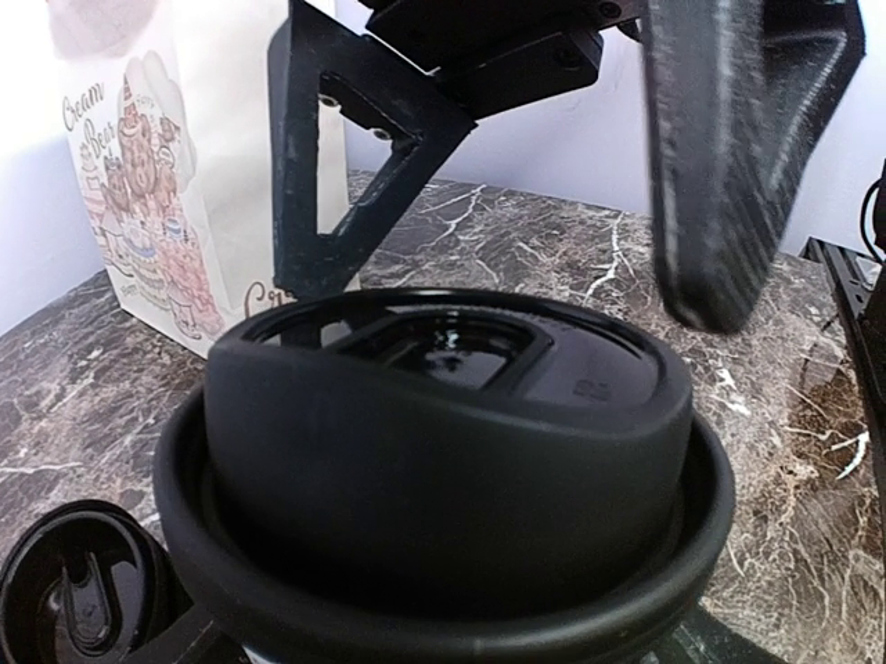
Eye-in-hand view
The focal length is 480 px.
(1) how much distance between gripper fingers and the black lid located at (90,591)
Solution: Roughly 153 mm
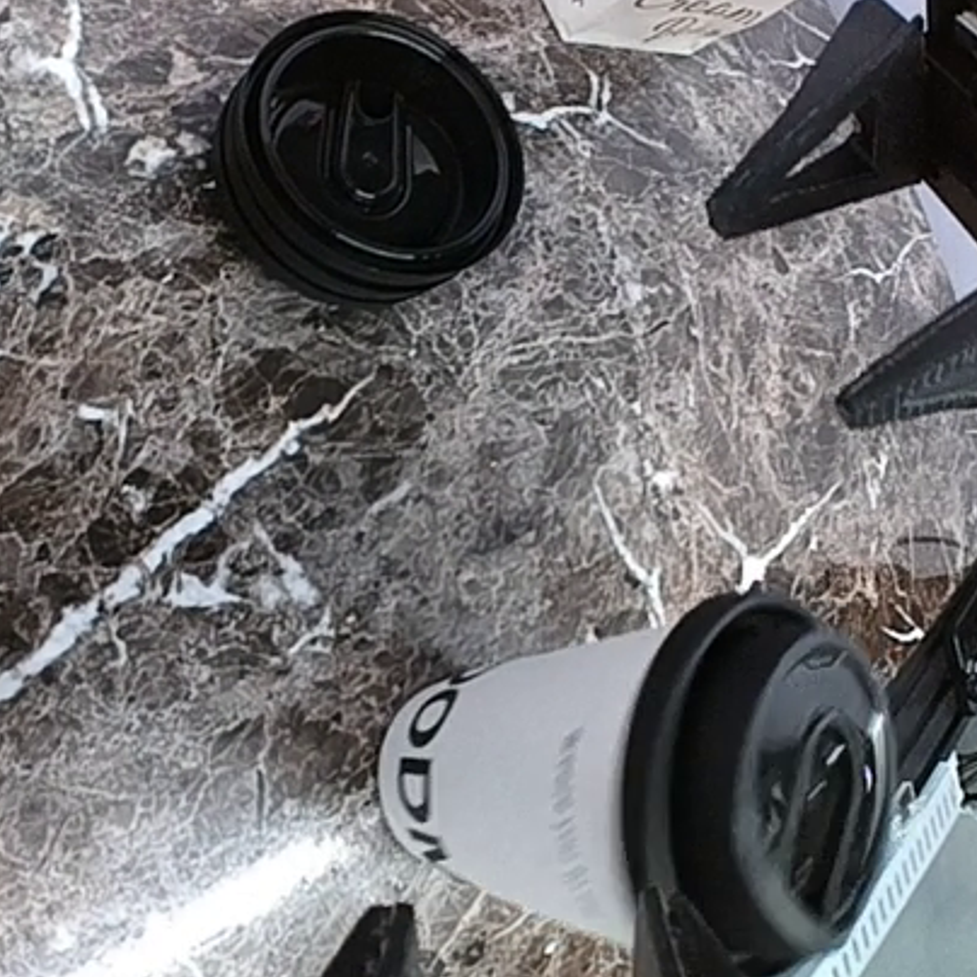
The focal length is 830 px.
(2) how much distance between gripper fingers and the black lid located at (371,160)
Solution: Roughly 213 mm
